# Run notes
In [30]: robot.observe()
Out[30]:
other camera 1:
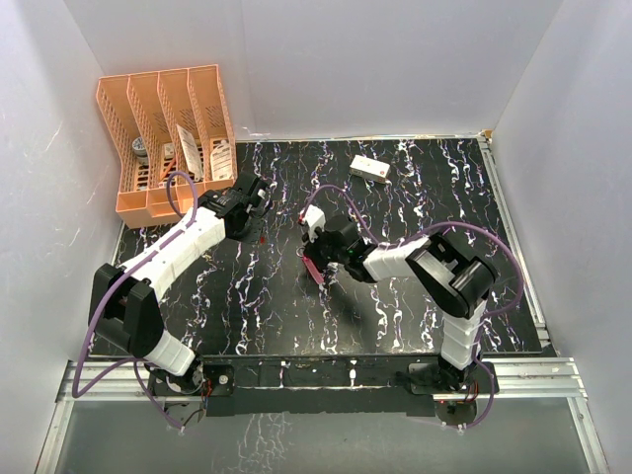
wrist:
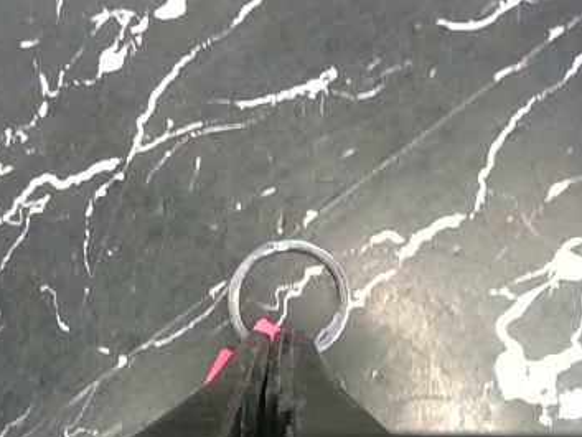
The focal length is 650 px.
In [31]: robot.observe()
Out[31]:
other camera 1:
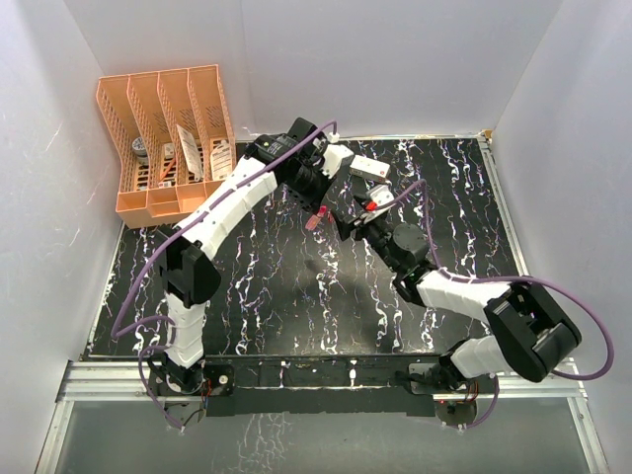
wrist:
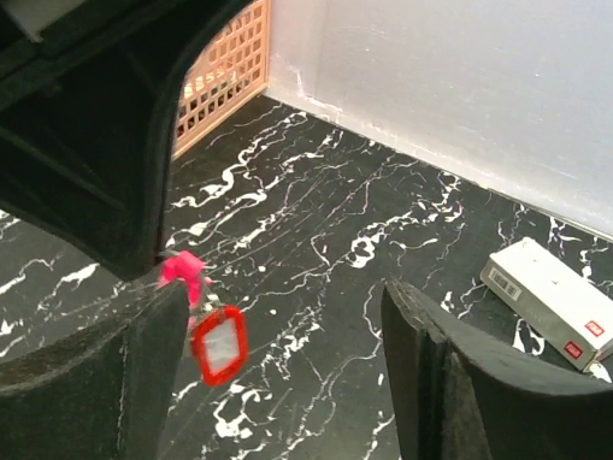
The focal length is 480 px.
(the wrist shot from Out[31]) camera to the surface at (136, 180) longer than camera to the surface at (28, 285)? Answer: no
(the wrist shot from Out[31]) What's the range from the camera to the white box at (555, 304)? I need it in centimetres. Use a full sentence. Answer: The white box at (555, 304) lies at roughly 38.2 centimeters from the camera.
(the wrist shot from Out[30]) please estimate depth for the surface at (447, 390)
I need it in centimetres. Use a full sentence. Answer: From the lens, the surface at (447, 390) is about 15.4 centimeters away.
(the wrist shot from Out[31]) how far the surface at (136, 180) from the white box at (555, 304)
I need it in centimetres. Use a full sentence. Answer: The actual distance between the surface at (136, 180) and the white box at (555, 304) is close to 35.6 centimeters.
